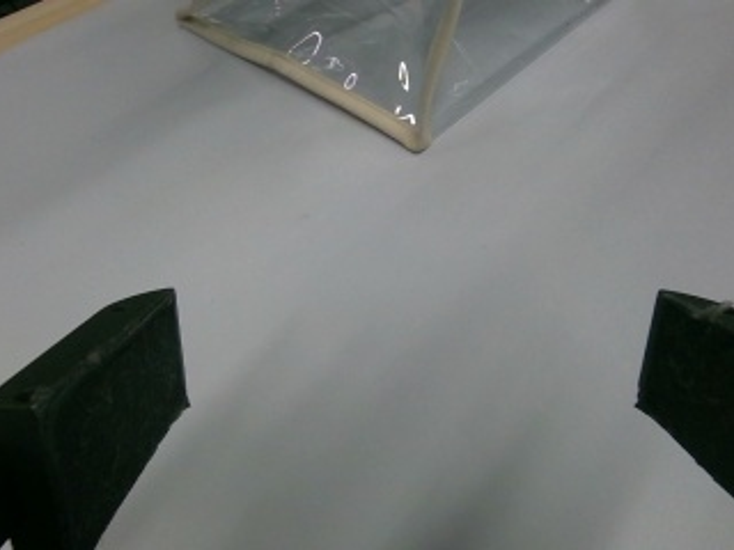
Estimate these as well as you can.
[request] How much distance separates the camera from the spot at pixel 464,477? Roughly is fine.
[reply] Looks like 16cm.
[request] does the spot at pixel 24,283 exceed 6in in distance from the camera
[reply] Yes
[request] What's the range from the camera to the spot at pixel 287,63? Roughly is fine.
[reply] Somewhere near 29cm.
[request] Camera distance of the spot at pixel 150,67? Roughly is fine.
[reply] Its depth is about 30cm.
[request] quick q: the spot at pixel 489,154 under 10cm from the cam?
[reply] No
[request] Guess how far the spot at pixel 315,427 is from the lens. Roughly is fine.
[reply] 17cm, roughly.
